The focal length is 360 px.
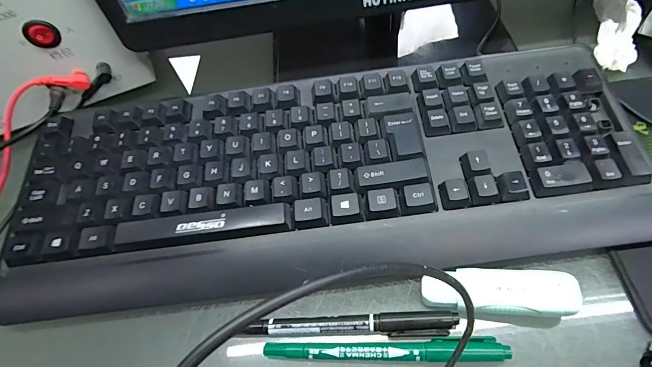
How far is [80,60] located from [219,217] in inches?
8.02

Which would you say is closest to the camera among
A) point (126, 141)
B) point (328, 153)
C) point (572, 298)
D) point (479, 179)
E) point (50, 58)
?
point (572, 298)

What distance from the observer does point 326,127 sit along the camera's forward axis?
0.26 m

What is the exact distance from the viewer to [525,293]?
197 mm

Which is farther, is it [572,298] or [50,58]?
[50,58]

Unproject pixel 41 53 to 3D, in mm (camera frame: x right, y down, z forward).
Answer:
(-224, -103, 309)

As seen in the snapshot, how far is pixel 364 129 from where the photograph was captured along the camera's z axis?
0.839 ft

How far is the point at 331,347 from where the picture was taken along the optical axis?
0.680 ft

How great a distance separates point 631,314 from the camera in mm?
197

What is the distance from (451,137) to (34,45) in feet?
1.07

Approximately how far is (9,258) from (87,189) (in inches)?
2.44

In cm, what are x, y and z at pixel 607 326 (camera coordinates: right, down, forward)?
(16.6, 8.4, 19.7)

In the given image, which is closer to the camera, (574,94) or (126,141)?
(574,94)

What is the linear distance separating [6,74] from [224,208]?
22.3cm

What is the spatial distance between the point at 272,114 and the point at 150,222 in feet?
0.36

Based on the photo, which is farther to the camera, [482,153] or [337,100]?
[337,100]

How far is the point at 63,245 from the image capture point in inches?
9.79

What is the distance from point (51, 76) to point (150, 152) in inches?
4.91

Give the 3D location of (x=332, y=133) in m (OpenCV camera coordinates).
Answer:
(0.006, -0.036, 0.258)

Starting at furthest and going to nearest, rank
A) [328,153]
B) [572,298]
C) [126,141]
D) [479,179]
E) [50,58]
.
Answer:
1. [50,58]
2. [126,141]
3. [328,153]
4. [479,179]
5. [572,298]

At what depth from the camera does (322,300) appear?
9.16 inches

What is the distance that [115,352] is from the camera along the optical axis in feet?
0.83

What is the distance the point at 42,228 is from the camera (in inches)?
10.06
